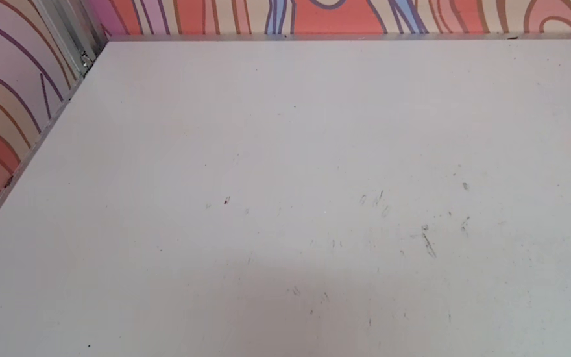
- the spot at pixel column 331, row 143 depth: 33 centimetres
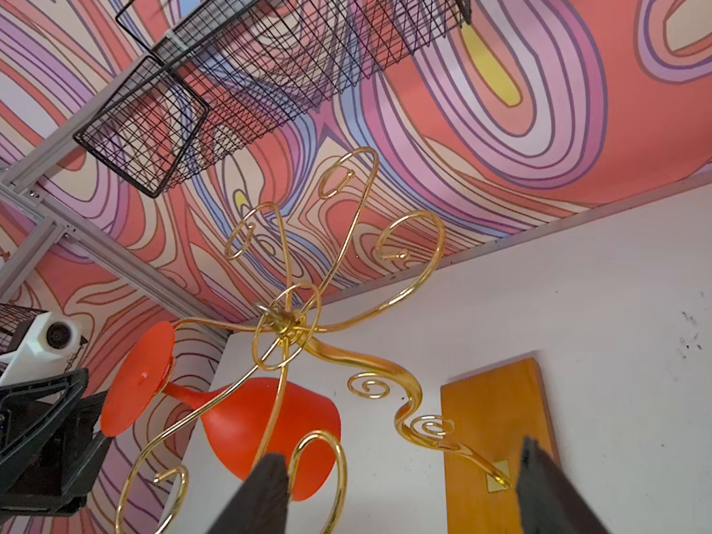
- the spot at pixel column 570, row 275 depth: 56 centimetres
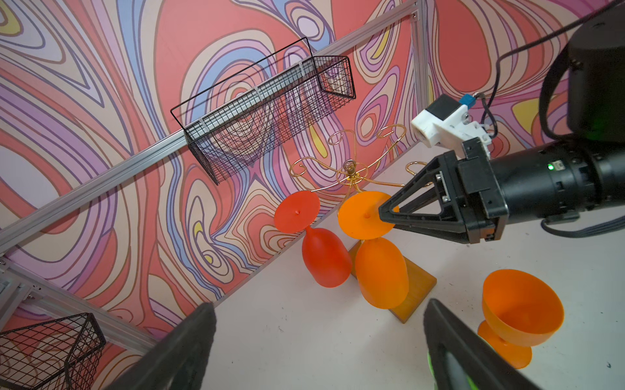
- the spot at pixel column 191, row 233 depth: 62 centimetres
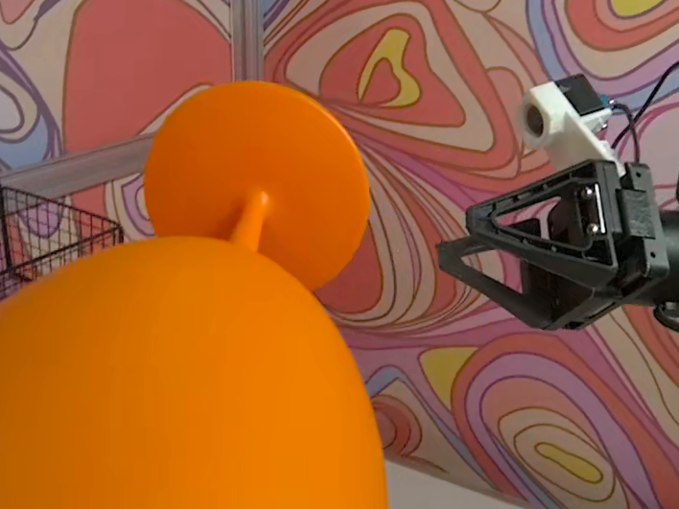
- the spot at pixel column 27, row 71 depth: 67 centimetres
